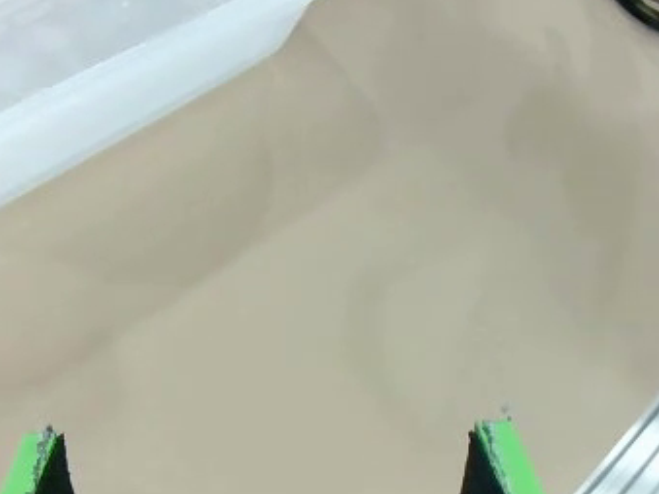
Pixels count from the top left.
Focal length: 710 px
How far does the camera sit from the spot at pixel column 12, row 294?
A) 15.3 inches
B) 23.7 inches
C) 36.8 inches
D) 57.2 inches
A
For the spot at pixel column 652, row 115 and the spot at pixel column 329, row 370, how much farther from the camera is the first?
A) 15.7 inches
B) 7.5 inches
B
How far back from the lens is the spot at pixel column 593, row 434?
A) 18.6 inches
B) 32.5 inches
A
